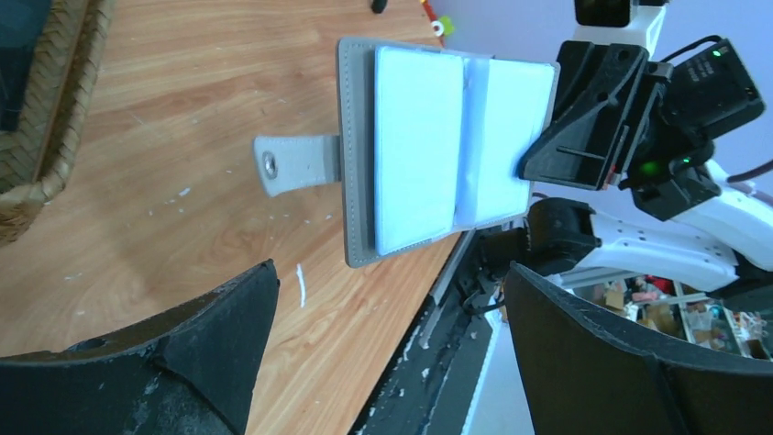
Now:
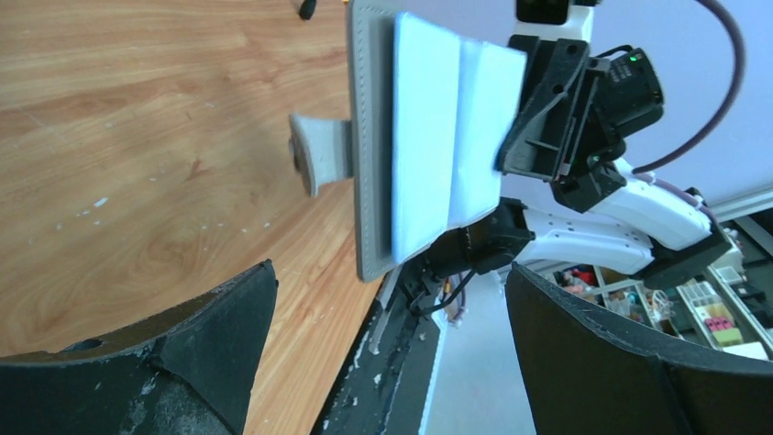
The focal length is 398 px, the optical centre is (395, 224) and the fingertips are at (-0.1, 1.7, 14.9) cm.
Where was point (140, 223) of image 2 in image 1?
[216, 212]
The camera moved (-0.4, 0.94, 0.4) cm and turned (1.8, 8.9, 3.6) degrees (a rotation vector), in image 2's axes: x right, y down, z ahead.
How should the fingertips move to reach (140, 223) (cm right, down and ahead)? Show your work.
Match in image 1: (216, 212)
Lens distortion: small
With the camera's turn undone = (216, 212) rotated by (-1.8, -8.9, -3.6) degrees = (135, 238)
Disparity in y = 238 − 223 = 15 px
Pixels from centre = 238 − 224 = 14 px
Depth = (focal length × move down − pixels from centre × move ahead) / disparity = (398 × 0.94 − 14 × 0.4) / 15 = (374.12 − 5.6) / 15 = 368.52 / 15 = 24.6 cm
Right of the camera ≈ -16.0 cm
Down from the camera ≈ 0.0 cm
Offset = (right, down, depth) − fingertips = (-16.0, 0.0, 24.6) − (-0.1, 1.7, 14.9) = (-15.9, -1.7, 9.7) cm
Between the fingers? no
